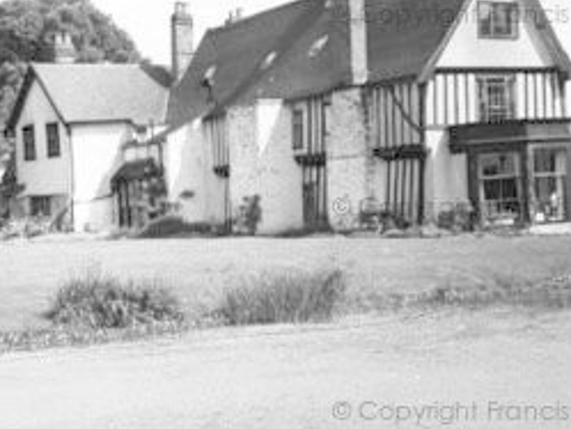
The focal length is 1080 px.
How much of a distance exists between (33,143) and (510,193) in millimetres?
23427

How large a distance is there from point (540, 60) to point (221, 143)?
1238cm

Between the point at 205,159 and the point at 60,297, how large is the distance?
2750cm

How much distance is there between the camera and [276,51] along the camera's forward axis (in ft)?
141

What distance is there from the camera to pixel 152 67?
2018 inches

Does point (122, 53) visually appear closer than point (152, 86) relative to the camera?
No

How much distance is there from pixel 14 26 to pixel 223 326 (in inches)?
2257

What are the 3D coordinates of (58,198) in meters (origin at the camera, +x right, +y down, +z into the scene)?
(-10.01, -0.71, 47.02)

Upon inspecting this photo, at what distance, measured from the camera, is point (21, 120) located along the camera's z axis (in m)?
50.4

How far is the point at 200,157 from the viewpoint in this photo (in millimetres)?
43425

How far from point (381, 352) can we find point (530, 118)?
24.6 m

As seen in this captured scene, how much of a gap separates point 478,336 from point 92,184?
3417 centimetres

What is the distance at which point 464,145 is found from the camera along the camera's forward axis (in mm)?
34473

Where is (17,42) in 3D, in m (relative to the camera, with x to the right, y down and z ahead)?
(-17.66, -11.36, 69.81)

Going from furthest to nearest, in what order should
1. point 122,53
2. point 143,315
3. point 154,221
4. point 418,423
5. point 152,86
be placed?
point 122,53 → point 152,86 → point 154,221 → point 143,315 → point 418,423

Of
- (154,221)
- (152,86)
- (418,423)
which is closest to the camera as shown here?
(418,423)

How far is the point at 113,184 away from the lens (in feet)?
152

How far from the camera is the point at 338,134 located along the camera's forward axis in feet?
121

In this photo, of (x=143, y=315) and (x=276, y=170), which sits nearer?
(x=143, y=315)

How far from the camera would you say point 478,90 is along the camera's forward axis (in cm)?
3581

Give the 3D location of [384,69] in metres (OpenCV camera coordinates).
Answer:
(3.23, -4.78, 36.22)

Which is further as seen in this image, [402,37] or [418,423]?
[402,37]

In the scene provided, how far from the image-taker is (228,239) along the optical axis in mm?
33193
